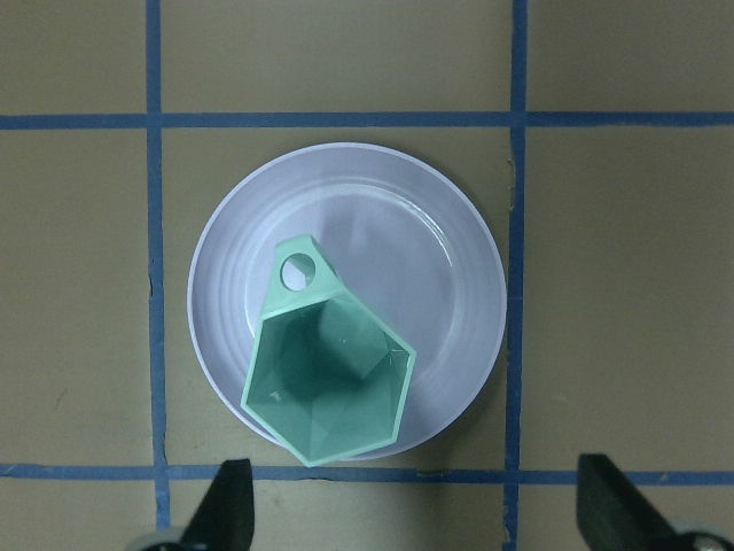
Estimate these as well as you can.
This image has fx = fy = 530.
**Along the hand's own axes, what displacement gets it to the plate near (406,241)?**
right 0.4 inches, up 2.3 inches, forward 7.7 inches

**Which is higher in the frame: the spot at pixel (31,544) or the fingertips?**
the fingertips

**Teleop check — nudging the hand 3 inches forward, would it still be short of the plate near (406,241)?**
yes

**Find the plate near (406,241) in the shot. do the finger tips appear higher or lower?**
lower

